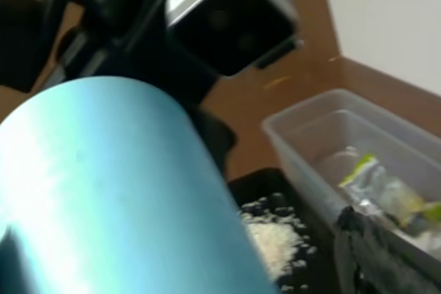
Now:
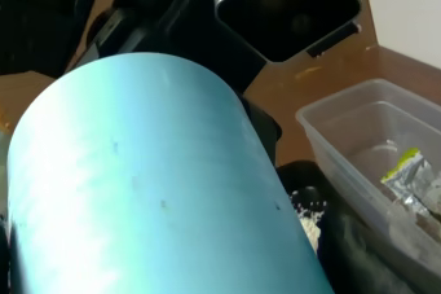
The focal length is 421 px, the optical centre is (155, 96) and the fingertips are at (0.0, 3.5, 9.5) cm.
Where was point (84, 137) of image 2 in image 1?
[55, 149]
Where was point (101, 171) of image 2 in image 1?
[69, 178]
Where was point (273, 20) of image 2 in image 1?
[221, 39]
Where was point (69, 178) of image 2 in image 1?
[42, 183]
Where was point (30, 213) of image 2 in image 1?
[6, 215]
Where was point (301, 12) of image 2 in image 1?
[247, 32]
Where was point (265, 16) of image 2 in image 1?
[215, 35]
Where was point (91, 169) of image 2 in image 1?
[61, 176]
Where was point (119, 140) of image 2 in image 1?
[84, 152]
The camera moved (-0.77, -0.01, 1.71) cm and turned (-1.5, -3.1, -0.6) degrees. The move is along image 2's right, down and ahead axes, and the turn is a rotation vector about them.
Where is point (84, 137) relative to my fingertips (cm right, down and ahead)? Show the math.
Match in image 1: (55, 149)
Lens distortion: small
Corrected for the turn = (55, 149) rotated by (1.5, 3.1, 0.6) degrees = (79, 136)
Parallax in x = 79 - 84 = -5 px, too small to triangulate
Depth by eye: about 8.9 cm
Right of the camera = (x - centre x) * depth / focal length = (84 - 155) * 8.9 / 421 = -1.5 cm
Down from the camera = (y - centre y) * depth / focal length = (137 - 96) * 8.9 / 421 = 0.9 cm
From the fingertips = (right, down, depth) - fingertips = (-1.5, 0.9, 8.9) - (0.0, 3.5, 9.5) = (-1.5, -2.6, -0.6) cm
Between the fingers? no
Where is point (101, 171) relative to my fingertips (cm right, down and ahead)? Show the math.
Match in image 1: (69, 178)
Lens distortion: small
Corrected for the turn = (69, 178) rotated by (1.5, 3.1, 0.6) degrees = (92, 165)
Parallax in x = 92 - 101 = -9 px, too small to triangulate
Depth by eye: about 8.1 cm
Right of the camera = (x - centre x) * depth / focal length = (101 - 155) * 8.1 / 421 = -1.0 cm
Down from the camera = (y - centre y) * depth / focal length = (171 - 96) * 8.1 / 421 = 1.4 cm
From the fingertips = (right, down, depth) - fingertips = (-1.0, 1.4, 8.1) - (0.0, 3.5, 9.5) = (-1.0, -2.1, -1.4) cm
Between the fingers? no
